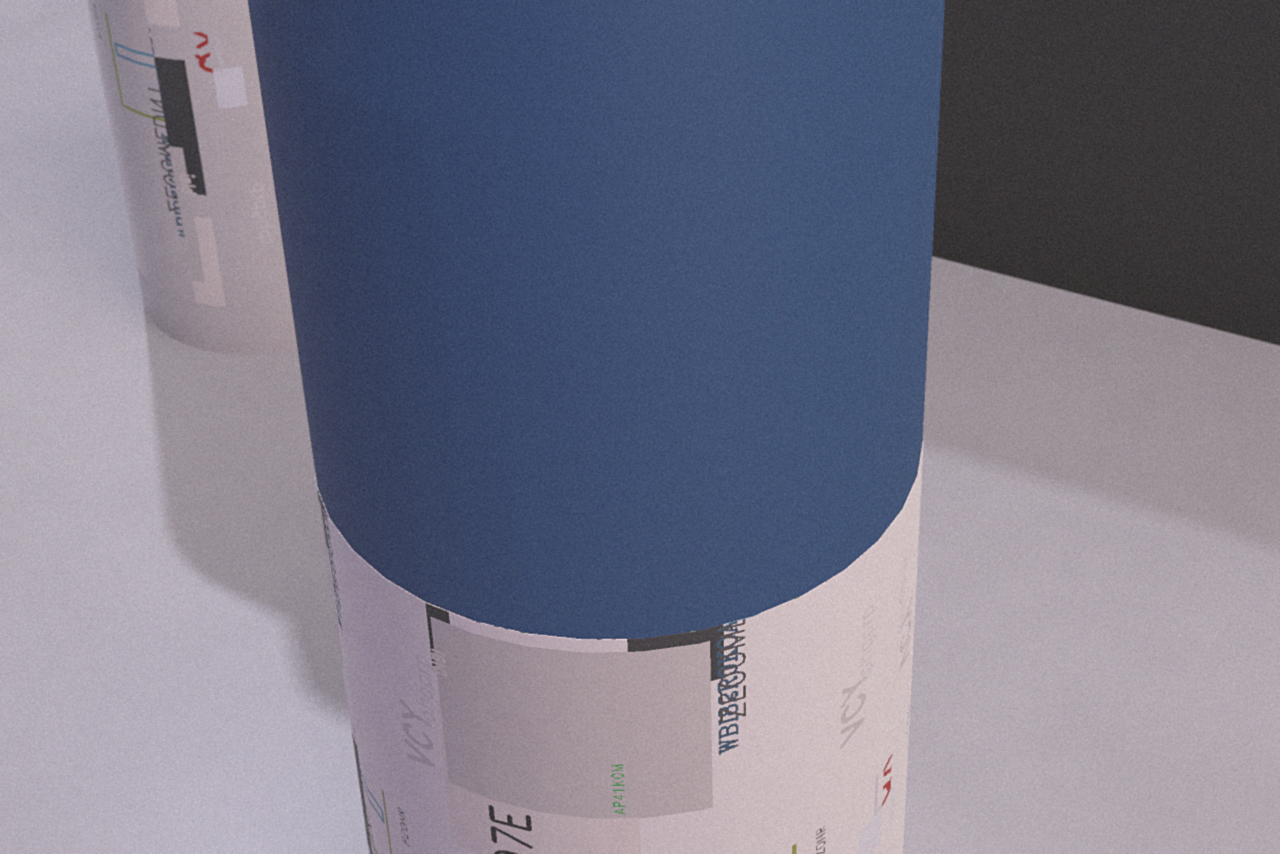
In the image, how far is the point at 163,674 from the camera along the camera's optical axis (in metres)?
0.55

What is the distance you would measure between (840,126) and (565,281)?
0.121 feet

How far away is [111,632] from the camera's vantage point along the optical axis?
565 mm

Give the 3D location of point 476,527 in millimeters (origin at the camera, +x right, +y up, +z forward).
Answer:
(-21, -13, 326)

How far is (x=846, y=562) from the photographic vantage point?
34.2cm

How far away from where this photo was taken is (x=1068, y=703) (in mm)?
539

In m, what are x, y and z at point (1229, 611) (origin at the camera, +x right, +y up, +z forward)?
(0.130, -0.041, 0.560)

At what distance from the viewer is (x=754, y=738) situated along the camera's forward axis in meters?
0.35

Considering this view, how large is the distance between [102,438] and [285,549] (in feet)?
0.21

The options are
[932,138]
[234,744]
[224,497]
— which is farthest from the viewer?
[224,497]

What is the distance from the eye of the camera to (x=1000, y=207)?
65.1 centimetres

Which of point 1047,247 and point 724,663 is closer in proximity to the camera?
point 724,663

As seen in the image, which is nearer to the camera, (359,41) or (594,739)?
(359,41)

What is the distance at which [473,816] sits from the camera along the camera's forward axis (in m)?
0.36

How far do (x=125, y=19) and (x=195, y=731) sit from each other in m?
0.17

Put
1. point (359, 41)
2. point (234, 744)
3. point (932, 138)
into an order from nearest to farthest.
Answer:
point (359, 41)
point (932, 138)
point (234, 744)

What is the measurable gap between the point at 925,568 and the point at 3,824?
0.684 feet

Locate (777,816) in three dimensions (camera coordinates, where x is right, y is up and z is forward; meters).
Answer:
(0.020, -0.056, 0.363)

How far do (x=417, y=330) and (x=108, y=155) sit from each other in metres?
0.43

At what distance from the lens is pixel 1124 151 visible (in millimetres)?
623

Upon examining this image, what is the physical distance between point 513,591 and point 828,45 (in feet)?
0.28

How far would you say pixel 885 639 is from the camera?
1.189 ft

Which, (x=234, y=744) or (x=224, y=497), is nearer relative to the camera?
(x=234, y=744)
